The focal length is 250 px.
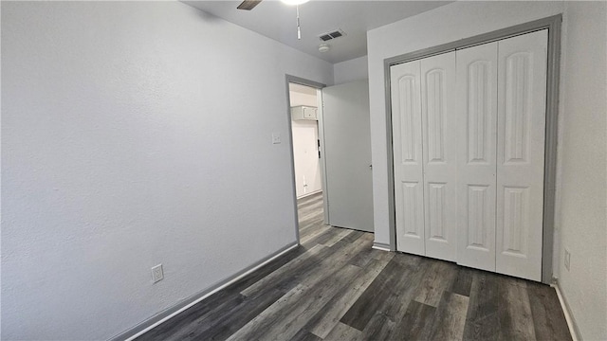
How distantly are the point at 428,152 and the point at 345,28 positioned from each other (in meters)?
1.51

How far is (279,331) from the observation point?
175 cm

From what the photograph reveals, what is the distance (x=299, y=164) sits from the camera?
5.81m

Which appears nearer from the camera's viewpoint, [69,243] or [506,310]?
[69,243]

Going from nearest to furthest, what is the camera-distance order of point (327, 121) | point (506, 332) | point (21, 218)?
1. point (21, 218)
2. point (506, 332)
3. point (327, 121)

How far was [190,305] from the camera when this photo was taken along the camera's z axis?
6.82 feet

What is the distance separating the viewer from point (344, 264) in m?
2.61

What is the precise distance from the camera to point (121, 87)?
1704mm

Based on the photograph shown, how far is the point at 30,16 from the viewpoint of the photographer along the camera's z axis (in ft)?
4.51

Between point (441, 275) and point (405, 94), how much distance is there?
1.75 metres

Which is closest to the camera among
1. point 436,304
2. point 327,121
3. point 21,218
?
point 21,218

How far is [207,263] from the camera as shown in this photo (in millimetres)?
2215

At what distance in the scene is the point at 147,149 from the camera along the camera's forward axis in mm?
1837

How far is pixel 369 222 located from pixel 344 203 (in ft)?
1.40

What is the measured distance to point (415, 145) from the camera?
2.57 metres

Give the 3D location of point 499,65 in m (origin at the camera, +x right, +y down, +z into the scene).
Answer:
(1.59, -0.85, 2.07)

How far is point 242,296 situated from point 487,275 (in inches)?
84.8

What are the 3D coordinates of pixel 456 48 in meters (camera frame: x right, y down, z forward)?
(1.36, -1.08, 2.26)

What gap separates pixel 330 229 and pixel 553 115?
2.63 m

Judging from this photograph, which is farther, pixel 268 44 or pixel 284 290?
pixel 268 44

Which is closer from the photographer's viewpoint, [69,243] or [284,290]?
[69,243]

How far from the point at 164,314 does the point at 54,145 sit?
1378 millimetres

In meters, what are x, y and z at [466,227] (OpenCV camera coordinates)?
(1.51, 0.53, 2.37)
